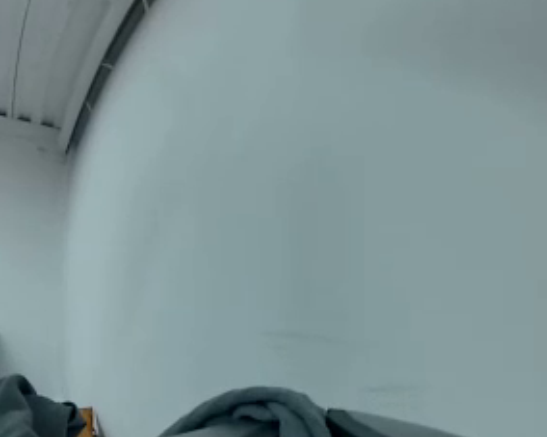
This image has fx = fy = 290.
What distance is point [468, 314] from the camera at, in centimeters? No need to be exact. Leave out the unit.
19

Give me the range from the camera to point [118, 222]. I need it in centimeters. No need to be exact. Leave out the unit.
93

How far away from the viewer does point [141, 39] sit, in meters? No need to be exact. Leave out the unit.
1.36

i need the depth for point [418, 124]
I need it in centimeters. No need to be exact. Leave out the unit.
26

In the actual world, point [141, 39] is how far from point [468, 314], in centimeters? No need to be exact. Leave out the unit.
174

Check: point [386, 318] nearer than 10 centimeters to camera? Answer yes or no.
no

